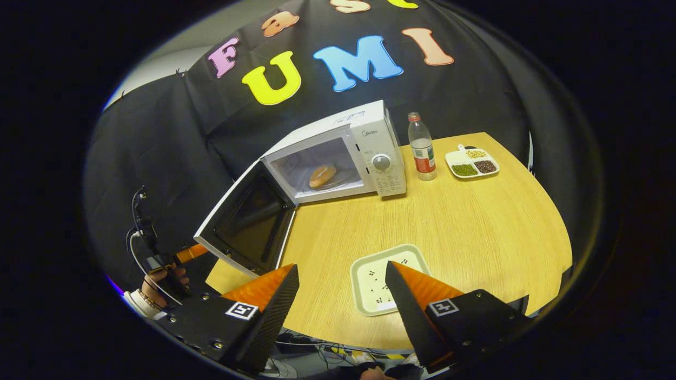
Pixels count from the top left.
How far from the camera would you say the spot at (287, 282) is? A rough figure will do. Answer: The camera sees the spot at (287, 282) at a depth of 11 centimeters.
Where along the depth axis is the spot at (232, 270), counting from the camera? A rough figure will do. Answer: In this image, the depth of the spot at (232, 270) is roughly 49 centimeters.
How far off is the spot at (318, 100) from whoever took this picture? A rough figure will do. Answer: From the lens, the spot at (318, 100) is about 71 centimeters away.
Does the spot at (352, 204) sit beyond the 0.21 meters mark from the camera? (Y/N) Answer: Y
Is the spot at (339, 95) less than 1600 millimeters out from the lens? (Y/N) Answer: Y
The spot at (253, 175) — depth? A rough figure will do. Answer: In this image, the depth of the spot at (253, 175) is roughly 47 centimeters.
